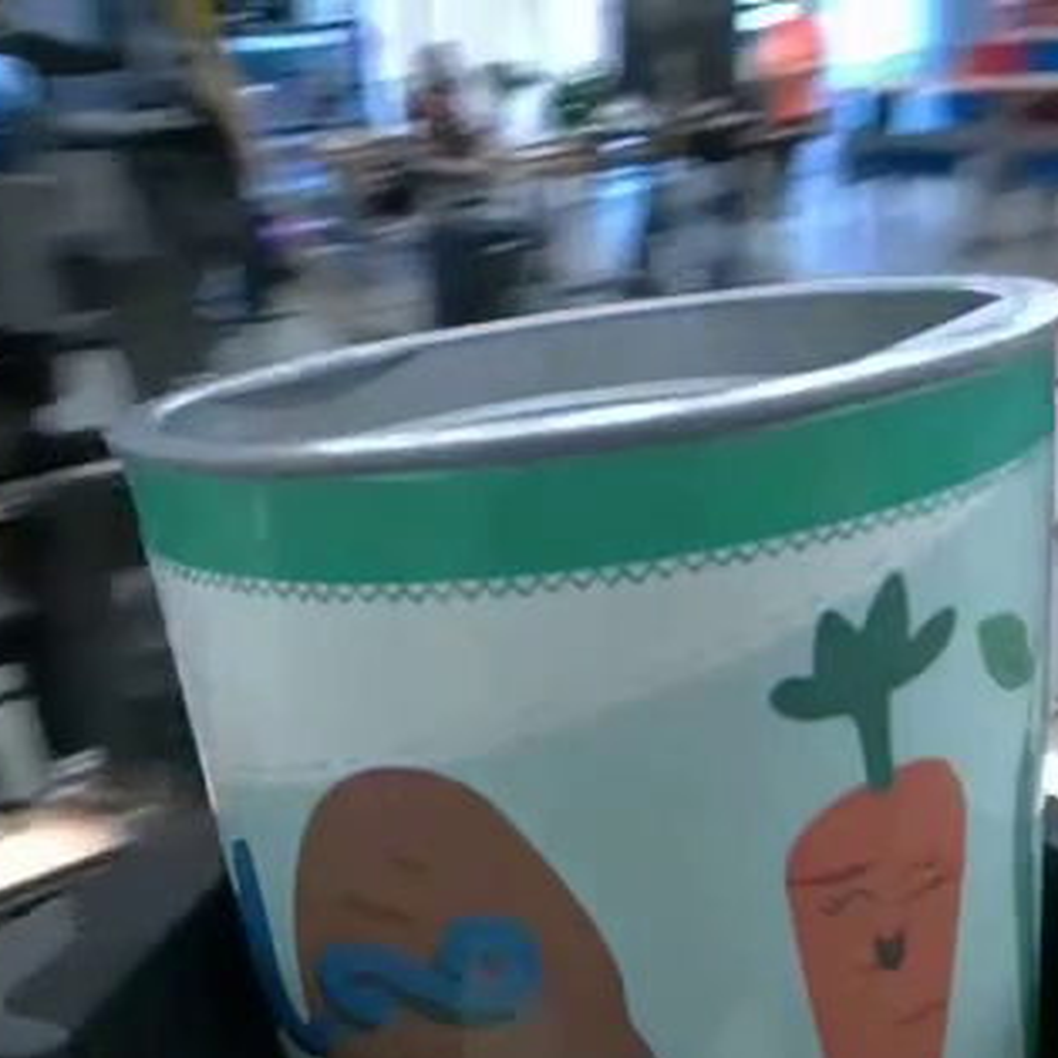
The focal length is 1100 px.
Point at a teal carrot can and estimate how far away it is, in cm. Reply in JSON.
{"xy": [598, 561], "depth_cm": 5.3}
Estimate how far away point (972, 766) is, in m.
0.064
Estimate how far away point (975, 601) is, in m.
0.061
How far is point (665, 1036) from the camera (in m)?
0.062
